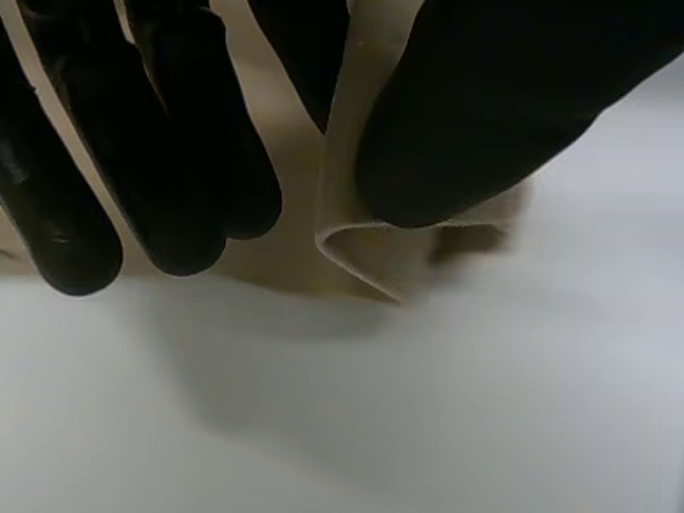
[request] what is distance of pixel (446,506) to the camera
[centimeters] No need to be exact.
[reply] about 20 centimeters
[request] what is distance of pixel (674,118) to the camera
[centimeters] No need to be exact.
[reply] about 25 centimeters
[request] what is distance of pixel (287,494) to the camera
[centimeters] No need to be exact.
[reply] about 20 centimeters
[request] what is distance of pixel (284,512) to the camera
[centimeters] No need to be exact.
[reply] about 20 centimeters
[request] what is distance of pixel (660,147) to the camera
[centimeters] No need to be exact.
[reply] about 25 centimeters
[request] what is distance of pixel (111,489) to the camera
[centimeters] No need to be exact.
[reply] about 21 centimeters
